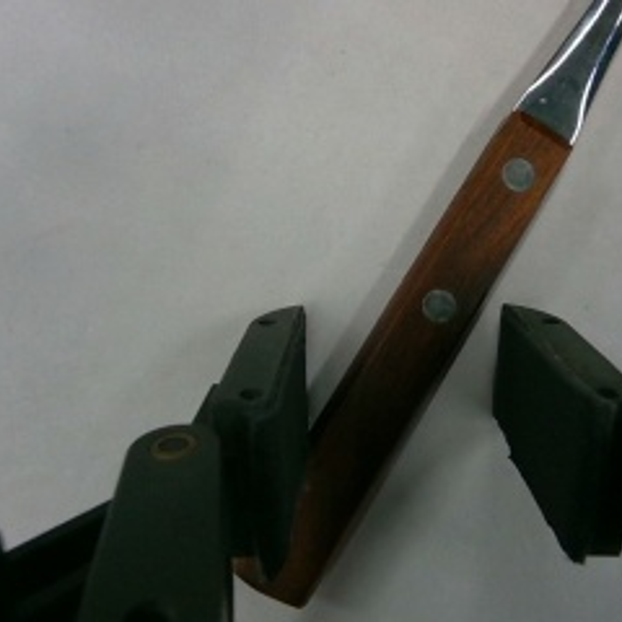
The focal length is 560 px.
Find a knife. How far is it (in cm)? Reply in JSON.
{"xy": [366, 421], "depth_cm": 10.1}
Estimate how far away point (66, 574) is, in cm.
6.1
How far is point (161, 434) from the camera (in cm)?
6.8
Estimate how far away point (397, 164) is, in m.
0.108
